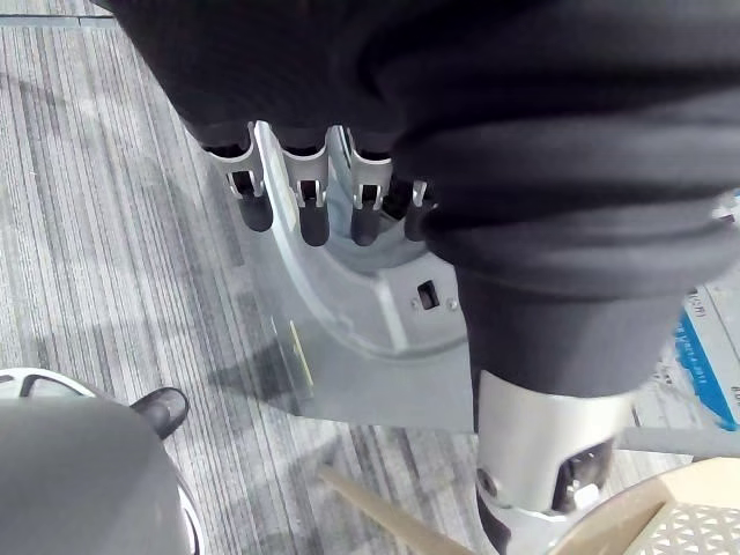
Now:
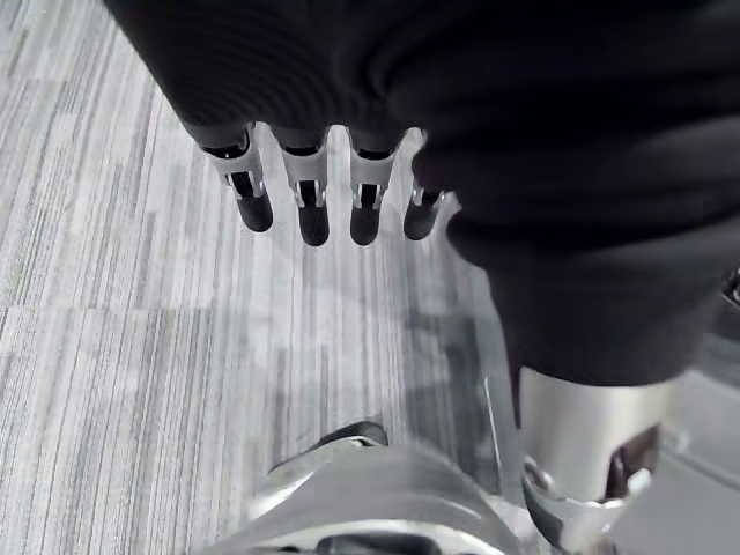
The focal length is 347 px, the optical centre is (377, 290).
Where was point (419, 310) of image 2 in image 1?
[202, 263]
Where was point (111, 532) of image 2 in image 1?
out of view
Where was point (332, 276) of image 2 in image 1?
[85, 243]
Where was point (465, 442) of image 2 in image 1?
[267, 378]
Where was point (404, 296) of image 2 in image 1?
[182, 252]
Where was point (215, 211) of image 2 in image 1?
out of view
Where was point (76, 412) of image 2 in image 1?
out of view
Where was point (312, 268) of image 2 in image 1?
[55, 237]
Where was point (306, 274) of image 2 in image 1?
[48, 245]
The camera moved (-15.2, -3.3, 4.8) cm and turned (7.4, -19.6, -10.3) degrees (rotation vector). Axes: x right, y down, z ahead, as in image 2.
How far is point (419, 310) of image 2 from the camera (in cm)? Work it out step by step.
In image 1: (202, 263)
Lens distortion: small
With the camera's turn undone = (202, 263) rotated by (-7.4, 19.6, 10.3) degrees = (336, 291)
Shift in x = 336 - 419 = -83 px
Pixels from centre = 336 - 377 = -41 px
Depth = (focal length · move right - pixels from centre · move ahead) / shift = (347 · (-15.2) - (-41) · 4.8) / (-83) = (-5274.4 - (-196.8)) / (-83) = -5077.6 / (-83) = 61.2 cm
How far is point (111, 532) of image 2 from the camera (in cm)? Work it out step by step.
In image 1: out of view, so can't triangulate
Depth ≈ 46.1 cm
